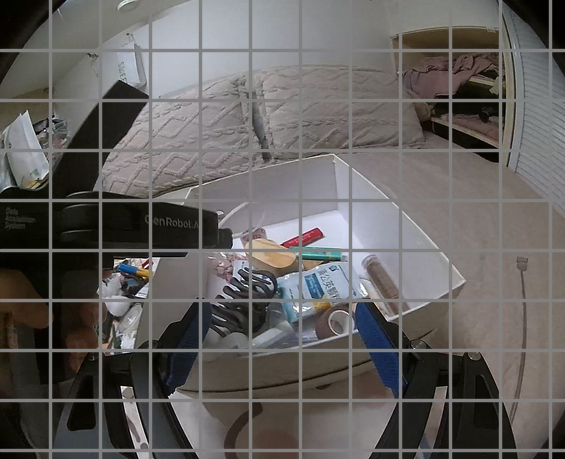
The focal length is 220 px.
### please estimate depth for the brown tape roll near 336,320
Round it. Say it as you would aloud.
twenty-one centimetres

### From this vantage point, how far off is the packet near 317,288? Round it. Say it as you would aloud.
twenty-five centimetres

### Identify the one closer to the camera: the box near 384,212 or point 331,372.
point 331,372

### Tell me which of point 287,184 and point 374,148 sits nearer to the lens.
point 287,184

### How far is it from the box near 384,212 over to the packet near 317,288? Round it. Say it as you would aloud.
twelve centimetres

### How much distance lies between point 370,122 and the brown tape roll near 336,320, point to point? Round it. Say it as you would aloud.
seventy-seven centimetres

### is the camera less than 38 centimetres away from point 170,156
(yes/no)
no

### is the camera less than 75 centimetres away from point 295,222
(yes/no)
yes

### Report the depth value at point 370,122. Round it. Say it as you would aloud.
sixty-nine centimetres

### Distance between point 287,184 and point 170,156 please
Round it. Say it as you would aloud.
fifty-three centimetres

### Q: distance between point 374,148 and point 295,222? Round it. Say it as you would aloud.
fifty-five centimetres

